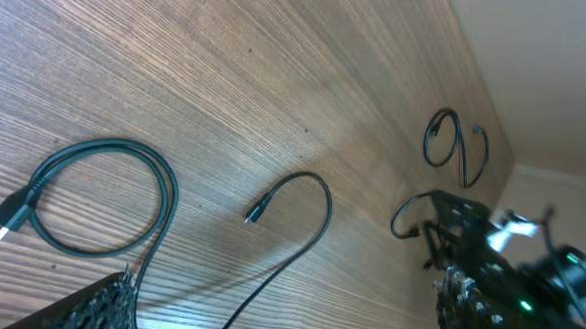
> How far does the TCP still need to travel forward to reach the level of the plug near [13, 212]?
Along where the gripper points, the separation between its tips and the plug near [13, 212] is 12.7 centimetres.
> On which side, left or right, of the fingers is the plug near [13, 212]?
From the hand's current position, the plug near [13, 212] is to the left.
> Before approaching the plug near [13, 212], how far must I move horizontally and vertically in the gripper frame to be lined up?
The in-plane displacement from the gripper axis to the plug near [13, 212] amounts to 20.3 centimetres left and 5.2 centimetres down.
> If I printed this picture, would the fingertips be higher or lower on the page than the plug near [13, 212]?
In the picture, the fingertips appear lower than the plug near [13, 212].
